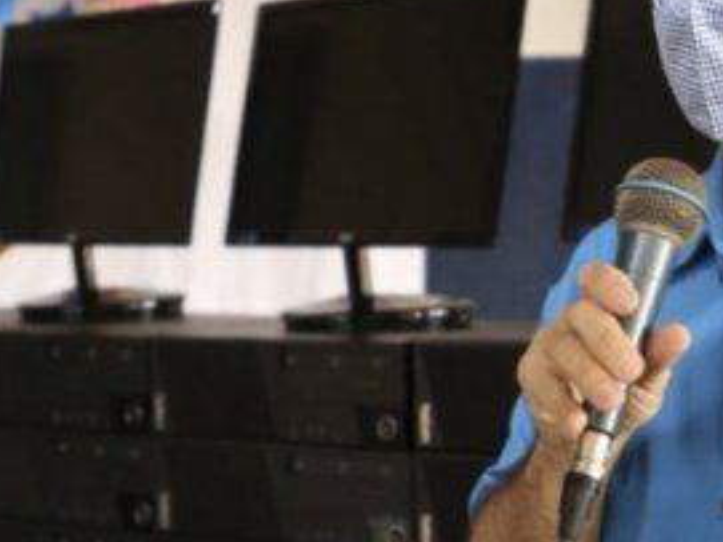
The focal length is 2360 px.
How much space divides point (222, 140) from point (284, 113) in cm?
212

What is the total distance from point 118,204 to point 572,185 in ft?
2.53

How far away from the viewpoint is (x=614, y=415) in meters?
1.32

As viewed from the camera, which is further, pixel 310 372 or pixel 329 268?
pixel 329 268

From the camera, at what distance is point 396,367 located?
8.52ft

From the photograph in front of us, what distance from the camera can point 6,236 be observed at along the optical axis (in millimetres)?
3417

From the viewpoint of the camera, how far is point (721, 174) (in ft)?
4.95

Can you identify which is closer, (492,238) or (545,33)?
(492,238)

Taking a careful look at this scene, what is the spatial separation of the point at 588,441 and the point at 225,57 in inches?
152

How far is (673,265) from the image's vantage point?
1.44 metres

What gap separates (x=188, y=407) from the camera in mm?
2825

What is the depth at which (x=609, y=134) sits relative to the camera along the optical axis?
2.66m

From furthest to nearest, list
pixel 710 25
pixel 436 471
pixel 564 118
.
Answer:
pixel 564 118, pixel 436 471, pixel 710 25

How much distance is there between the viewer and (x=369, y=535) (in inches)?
104

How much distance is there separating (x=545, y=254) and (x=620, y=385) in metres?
3.53

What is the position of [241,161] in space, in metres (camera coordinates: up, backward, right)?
(0.14, -3.05, -0.16)

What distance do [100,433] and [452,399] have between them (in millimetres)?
567

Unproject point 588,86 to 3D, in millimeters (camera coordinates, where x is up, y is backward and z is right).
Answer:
(210, -2708, 257)

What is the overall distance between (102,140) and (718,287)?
6.24ft

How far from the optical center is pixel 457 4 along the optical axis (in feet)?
9.01

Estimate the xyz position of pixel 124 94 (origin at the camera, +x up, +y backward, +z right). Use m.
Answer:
(0.24, -3.23, -0.33)

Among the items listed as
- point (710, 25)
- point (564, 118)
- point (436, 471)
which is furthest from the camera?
point (564, 118)

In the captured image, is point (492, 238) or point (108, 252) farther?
point (108, 252)
